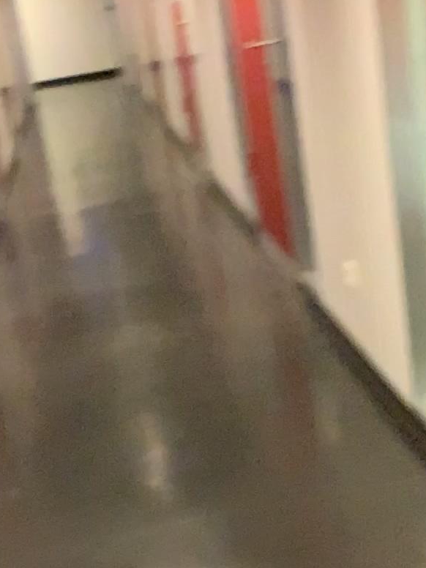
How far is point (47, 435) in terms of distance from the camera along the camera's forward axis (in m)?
3.95

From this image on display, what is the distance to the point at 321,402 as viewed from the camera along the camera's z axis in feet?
12.6

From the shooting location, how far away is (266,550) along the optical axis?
9.67 feet

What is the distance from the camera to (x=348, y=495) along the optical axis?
317cm

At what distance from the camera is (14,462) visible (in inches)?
148

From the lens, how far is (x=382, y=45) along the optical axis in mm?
3153

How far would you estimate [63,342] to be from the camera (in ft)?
16.1

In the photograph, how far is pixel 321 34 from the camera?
360 cm

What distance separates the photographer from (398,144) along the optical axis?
10.4ft
